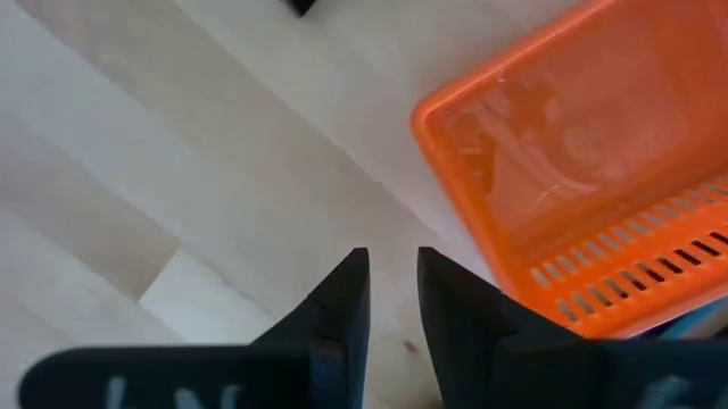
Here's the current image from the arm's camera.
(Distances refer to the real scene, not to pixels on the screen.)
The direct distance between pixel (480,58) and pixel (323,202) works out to 4 inches.
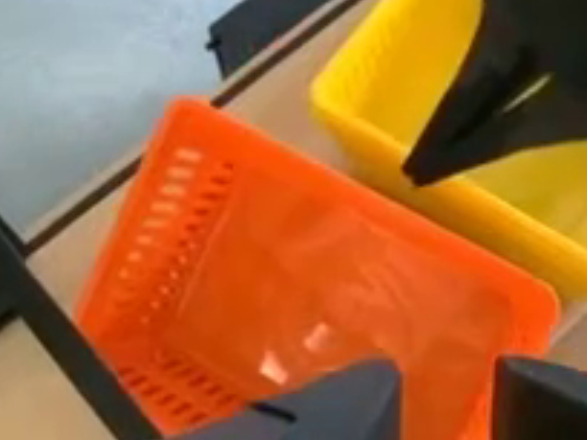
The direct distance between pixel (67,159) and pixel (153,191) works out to 44 inches.
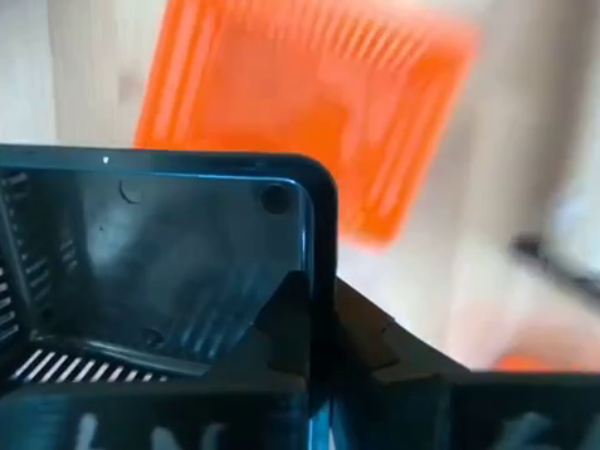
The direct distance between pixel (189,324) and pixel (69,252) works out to 2 inches.
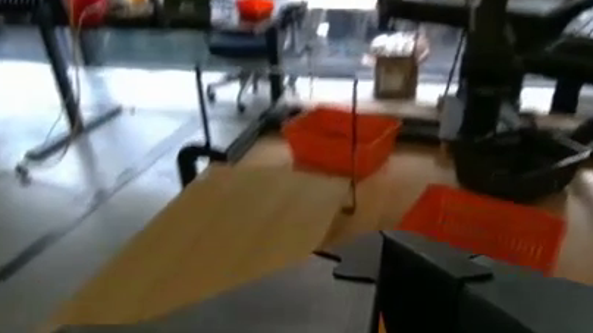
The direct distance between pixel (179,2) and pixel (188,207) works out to 80 inches.
